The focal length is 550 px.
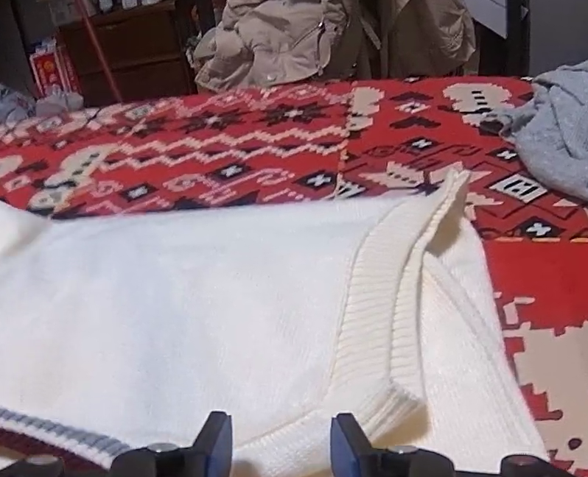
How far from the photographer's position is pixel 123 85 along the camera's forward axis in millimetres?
1858

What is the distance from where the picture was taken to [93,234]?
323mm

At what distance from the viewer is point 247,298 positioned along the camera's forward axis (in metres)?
0.256

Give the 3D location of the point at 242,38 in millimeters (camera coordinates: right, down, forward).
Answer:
(-101, -406, 1054)

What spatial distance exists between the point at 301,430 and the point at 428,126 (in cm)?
33.0

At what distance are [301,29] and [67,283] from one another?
861 mm

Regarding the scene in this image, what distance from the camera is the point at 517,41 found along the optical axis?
55.79 inches

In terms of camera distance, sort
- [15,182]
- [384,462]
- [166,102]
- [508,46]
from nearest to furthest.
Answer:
1. [384,462]
2. [15,182]
3. [166,102]
4. [508,46]

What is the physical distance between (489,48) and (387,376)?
61.64 inches

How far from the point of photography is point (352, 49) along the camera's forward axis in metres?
1.030

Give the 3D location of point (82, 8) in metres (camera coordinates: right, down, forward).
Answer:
(-0.737, -0.835, 1.727)

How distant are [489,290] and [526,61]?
1.416m

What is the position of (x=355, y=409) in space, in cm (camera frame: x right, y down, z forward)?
(2.2, 5.9, 18.3)

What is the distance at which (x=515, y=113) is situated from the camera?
0.421 metres

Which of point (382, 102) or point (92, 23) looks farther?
point (92, 23)

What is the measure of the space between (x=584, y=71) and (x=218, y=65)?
0.790m

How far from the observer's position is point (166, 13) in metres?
1.710

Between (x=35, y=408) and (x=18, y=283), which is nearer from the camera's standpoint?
(x=35, y=408)

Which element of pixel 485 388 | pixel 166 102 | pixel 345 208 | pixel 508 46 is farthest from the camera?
pixel 508 46

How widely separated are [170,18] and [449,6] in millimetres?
1011

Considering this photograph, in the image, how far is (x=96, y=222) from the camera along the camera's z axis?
340 millimetres

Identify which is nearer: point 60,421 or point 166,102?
point 60,421

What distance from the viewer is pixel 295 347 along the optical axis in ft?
0.752
